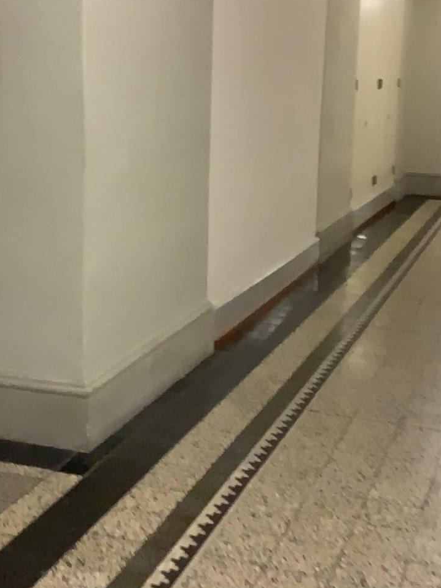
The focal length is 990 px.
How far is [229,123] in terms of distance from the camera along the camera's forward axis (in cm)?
492

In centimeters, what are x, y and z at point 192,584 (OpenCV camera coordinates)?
(-8, 86, 297)

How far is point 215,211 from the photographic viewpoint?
16.1 feet

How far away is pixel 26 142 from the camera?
3.72 m

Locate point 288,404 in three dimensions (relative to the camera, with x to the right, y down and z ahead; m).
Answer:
(0.31, 0.50, 4.53)

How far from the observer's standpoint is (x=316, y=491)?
3640mm

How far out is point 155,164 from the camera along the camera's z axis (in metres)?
4.33

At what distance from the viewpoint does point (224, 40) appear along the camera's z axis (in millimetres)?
4742

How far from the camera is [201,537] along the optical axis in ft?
10.7

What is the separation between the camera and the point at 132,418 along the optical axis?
4276mm

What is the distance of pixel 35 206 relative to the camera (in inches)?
148
